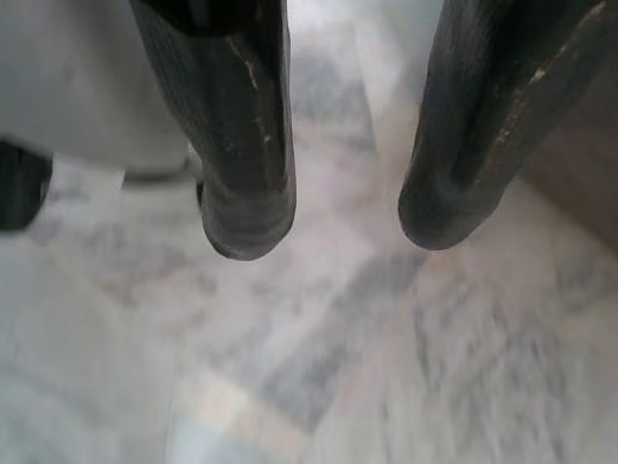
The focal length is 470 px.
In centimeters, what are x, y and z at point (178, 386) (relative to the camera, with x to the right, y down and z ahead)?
(-16.5, 19.6, 59.0)

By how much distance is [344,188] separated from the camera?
619 millimetres

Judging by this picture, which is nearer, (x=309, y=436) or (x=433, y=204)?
(x=433, y=204)

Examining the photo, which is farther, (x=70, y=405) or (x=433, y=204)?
(x=70, y=405)

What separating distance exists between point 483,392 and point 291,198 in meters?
0.625

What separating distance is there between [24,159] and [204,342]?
1.024 feet

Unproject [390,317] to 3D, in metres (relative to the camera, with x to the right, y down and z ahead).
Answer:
(0.108, 0.113, 0.617)

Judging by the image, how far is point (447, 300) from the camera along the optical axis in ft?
2.048

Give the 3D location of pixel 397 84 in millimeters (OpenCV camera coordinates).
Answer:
(120, -198, 629)

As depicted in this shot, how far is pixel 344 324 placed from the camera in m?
0.611

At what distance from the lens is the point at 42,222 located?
589 millimetres

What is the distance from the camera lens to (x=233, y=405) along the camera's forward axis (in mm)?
594

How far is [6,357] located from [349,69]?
0.573 m

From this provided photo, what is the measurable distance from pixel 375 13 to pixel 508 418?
57.4cm

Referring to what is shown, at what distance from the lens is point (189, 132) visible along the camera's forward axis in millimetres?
64

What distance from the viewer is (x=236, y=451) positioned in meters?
0.591

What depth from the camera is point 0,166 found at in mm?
555

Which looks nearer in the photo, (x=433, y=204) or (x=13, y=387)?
(x=433, y=204)

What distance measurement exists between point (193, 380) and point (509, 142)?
1.943ft

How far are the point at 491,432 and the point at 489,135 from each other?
0.661m

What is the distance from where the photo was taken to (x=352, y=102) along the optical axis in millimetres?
623
